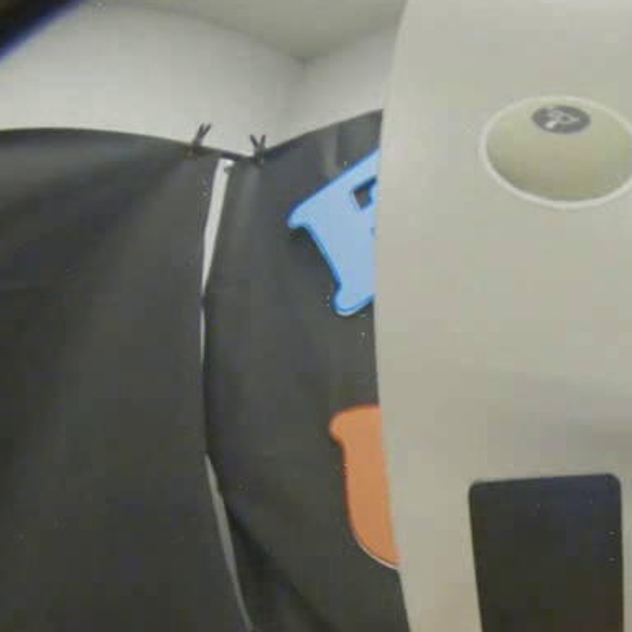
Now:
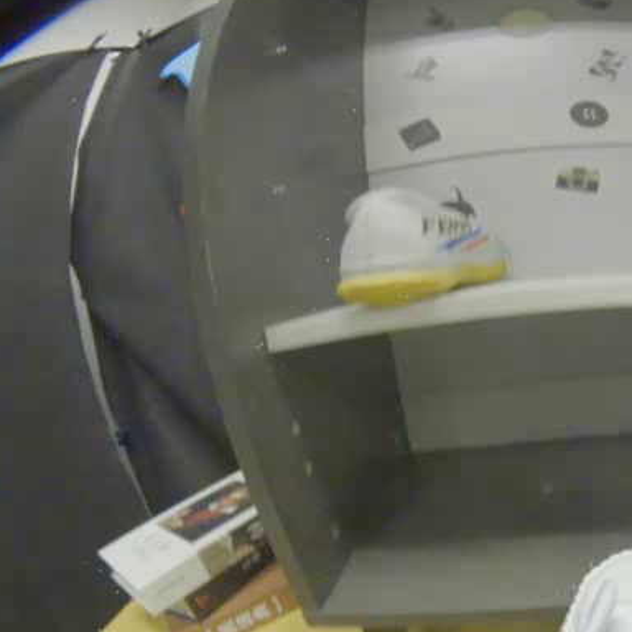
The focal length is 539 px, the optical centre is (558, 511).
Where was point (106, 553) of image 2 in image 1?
out of view
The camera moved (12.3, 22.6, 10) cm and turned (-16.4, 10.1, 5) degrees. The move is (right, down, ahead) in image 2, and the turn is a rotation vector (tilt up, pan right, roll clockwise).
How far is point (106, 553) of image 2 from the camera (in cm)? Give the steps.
In image 1: out of view, so can't triangulate
Estimated depth ≈ 46.9 cm
